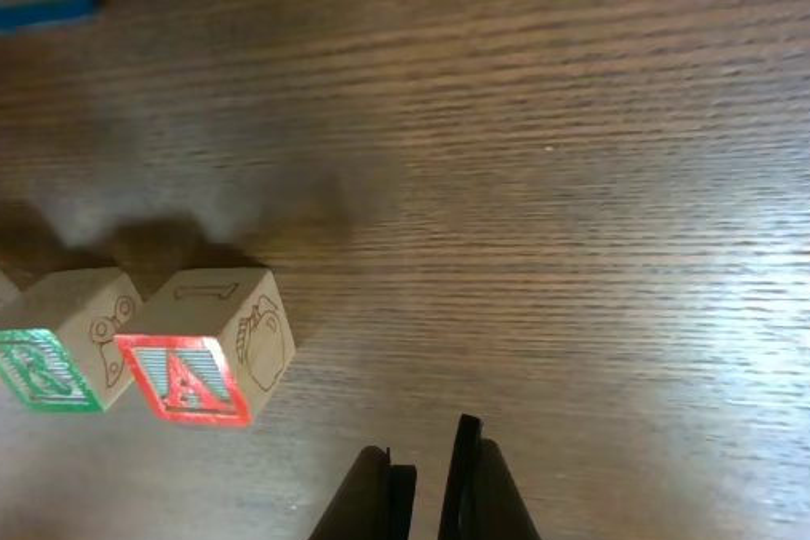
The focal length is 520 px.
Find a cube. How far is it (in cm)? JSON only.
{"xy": [205, 344], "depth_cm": 12.1}
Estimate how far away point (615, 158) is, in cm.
10.8
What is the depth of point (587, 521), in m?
0.172
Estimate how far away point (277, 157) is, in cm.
12.4
